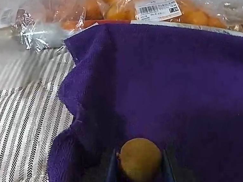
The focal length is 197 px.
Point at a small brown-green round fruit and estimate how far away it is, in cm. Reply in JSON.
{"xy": [140, 164], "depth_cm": 10.5}
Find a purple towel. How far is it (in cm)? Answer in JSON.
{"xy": [205, 99], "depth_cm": 17.4}
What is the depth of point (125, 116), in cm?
15.8
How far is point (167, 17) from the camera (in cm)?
23.7
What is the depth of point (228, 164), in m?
0.13
